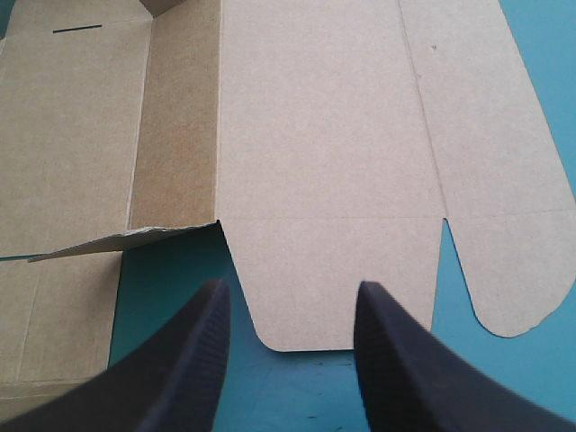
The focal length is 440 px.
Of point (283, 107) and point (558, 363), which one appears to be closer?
point (558, 363)

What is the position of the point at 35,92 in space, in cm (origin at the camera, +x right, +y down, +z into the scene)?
(-27.1, -11.1, 48.3)

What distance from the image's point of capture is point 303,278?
330 mm

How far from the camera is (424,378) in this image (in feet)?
0.245

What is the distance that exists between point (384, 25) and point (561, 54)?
167 millimetres

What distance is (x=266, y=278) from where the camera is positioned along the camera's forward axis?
0.327m

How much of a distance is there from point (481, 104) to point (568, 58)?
10.0cm

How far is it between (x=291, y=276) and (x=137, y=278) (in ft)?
0.438

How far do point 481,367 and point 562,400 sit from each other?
5.2cm

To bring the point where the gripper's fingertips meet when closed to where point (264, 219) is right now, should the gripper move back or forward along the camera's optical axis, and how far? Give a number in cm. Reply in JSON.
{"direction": "forward", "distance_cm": 22.9}

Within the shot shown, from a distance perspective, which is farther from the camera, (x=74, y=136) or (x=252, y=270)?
(x=74, y=136)

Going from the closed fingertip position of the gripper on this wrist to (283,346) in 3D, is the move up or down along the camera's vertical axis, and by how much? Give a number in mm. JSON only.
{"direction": "down", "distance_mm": 72}

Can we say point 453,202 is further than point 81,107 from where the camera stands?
No

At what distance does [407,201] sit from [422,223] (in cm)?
2.3

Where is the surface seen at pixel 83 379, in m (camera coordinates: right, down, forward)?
(-0.153, 0.139, 0.338)

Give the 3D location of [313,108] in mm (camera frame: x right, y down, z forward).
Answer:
(25, -82, 418)

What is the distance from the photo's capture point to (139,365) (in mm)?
78

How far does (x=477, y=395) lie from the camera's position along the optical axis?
70mm

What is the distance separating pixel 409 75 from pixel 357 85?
0.166 ft

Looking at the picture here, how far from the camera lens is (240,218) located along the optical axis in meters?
0.349

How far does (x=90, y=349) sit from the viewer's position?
0.347 m

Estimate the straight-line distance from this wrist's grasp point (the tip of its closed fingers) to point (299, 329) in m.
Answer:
0.200

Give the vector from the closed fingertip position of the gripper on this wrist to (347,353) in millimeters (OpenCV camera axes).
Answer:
(43, 83, 202)

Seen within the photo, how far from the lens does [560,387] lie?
11.80 inches

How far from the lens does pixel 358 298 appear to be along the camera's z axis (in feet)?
0.374
